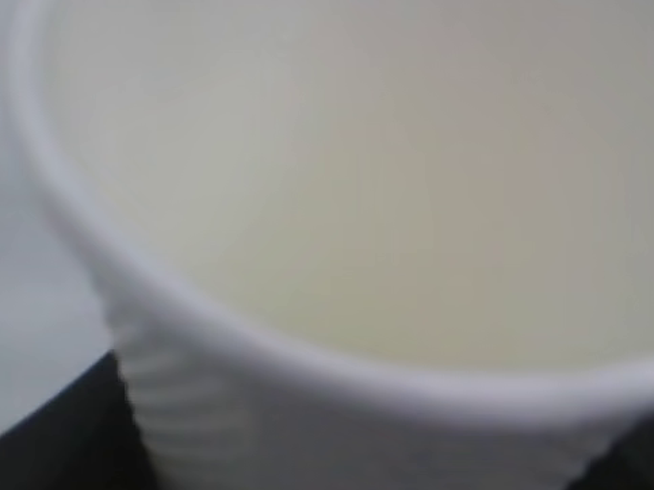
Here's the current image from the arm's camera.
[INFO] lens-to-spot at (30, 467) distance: 69 millimeters
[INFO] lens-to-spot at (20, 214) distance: 275 millimeters
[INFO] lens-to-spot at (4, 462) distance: 70 millimeters
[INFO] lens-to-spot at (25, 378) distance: 218 millimeters
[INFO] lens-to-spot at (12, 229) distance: 268 millimeters
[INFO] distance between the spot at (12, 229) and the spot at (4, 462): 220 millimeters
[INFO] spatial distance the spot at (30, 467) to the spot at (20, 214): 230 millimeters
